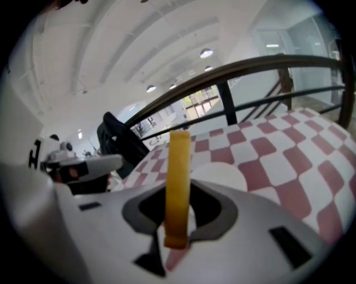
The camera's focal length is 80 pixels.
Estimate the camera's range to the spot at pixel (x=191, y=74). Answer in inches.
Around 197.4 in
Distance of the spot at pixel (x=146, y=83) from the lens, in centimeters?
Around 461.2 cm
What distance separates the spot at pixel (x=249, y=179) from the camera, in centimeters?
Around 15.0 cm
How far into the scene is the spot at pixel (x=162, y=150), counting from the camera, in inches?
Around 19.2 in
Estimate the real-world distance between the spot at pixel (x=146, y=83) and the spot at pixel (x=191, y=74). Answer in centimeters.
Around 316.0 cm
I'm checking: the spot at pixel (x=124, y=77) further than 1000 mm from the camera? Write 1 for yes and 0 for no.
1
